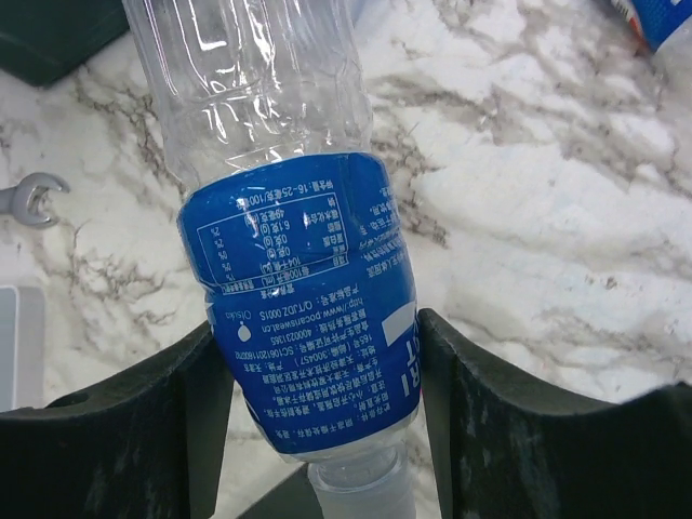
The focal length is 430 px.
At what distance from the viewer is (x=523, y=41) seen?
305 millimetres

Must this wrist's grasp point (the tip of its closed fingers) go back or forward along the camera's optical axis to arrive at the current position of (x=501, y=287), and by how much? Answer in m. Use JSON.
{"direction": "forward", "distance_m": 0.129}

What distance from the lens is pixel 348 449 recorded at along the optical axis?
0.364ft

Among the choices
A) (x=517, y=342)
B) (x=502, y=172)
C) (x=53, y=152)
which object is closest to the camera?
(x=517, y=342)

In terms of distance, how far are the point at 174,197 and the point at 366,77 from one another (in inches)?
6.96

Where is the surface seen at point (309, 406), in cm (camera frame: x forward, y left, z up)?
(10.8, 1.0, -3.7)

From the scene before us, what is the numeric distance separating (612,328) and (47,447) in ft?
0.953

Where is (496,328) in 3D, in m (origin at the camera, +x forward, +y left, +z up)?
(0.274, -0.095, -0.042)

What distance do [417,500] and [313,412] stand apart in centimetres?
19.9

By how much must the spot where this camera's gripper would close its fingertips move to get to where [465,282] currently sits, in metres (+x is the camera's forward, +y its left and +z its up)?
(0.134, -0.083, 0.006)

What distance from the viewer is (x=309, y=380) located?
4.22 inches

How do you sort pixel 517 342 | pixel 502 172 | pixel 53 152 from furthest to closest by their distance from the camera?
1. pixel 53 152
2. pixel 502 172
3. pixel 517 342

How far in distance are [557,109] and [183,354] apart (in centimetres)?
29.4

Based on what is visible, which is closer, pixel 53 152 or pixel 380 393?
pixel 380 393

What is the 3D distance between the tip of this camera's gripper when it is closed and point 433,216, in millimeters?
167

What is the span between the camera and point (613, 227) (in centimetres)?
27.1

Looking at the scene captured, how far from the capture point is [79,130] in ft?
1.202

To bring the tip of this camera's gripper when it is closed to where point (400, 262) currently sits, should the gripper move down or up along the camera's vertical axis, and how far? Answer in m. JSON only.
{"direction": "up", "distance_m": 0.020}

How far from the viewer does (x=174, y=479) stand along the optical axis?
0.090 m

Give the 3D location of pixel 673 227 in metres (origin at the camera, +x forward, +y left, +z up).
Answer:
(0.265, -0.205, 0.022)

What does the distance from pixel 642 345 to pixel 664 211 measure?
0.285 ft

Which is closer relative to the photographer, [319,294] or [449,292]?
[319,294]

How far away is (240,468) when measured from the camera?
0.288 metres

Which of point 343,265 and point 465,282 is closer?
point 343,265

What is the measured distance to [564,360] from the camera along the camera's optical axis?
0.263m

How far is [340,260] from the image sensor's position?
106 millimetres
